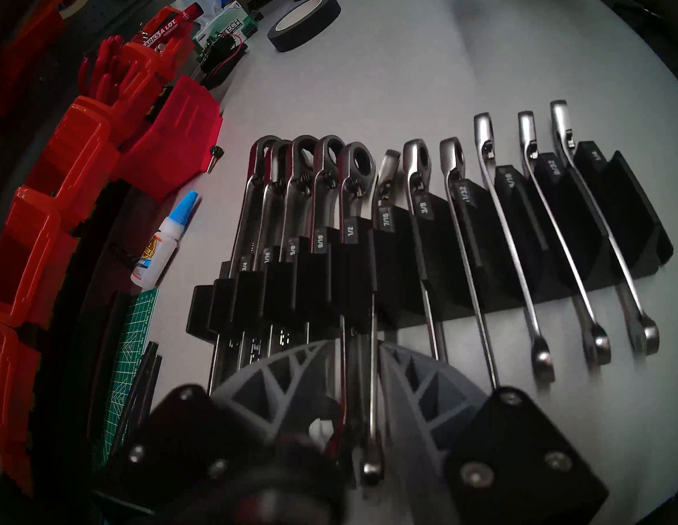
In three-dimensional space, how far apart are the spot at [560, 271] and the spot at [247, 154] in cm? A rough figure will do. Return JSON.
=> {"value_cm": 28}
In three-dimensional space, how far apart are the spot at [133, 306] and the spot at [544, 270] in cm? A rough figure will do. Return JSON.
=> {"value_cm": 35}
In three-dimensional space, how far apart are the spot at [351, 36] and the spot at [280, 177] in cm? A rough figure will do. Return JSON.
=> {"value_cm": 23}
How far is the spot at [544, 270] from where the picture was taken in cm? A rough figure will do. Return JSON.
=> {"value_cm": 9}
